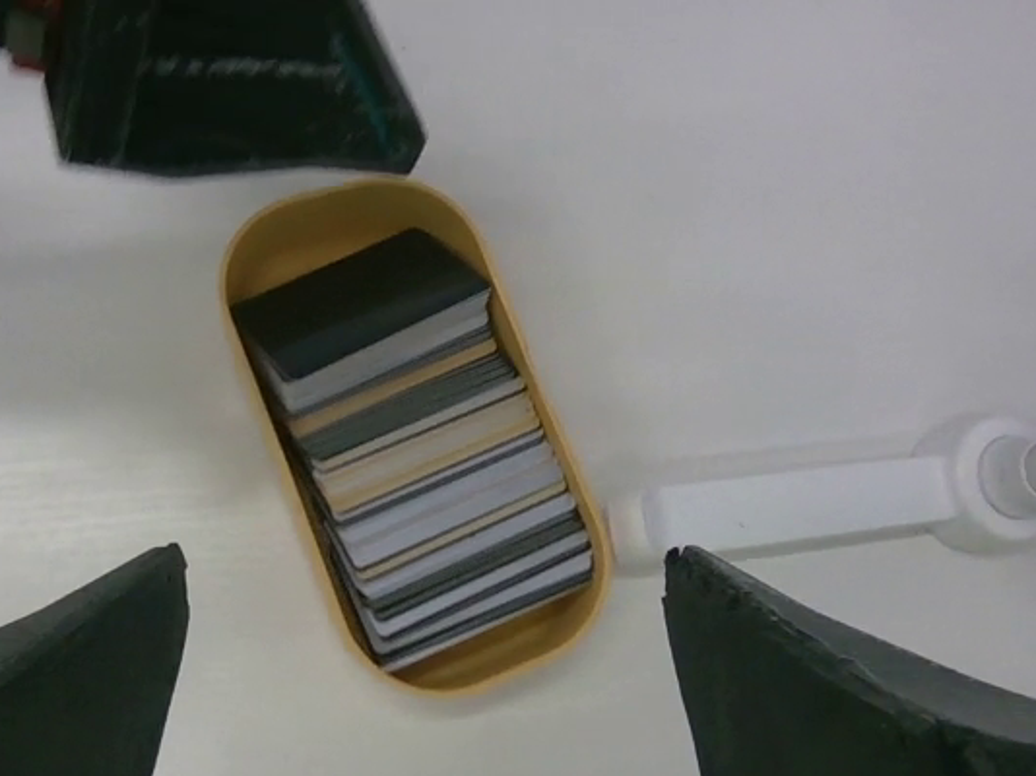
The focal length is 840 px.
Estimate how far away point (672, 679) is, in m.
0.341
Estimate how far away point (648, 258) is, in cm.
37.9
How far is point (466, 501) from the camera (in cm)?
30.4
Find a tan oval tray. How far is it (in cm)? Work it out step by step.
Location: (313, 227)
Edges: (314, 192), (511, 674)
Size in the image = √((511 - 314)² + (674 - 192)²) = 521 px
Actual size ≈ 19.0 cm
Distance from the camera = focal length × actual size / size in the image = 840 × 19.0 / 521 = 30.6 cm
